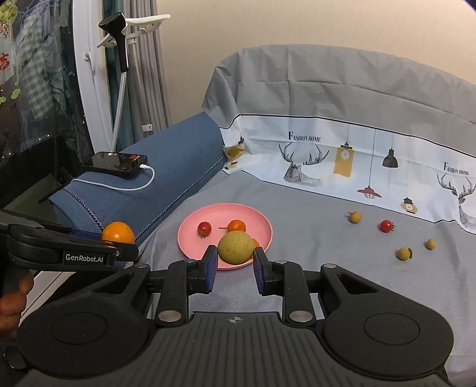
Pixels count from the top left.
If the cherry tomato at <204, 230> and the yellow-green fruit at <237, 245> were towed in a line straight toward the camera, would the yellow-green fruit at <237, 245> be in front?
yes
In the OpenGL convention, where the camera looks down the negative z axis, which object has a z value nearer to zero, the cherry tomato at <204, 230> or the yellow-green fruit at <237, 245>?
the yellow-green fruit
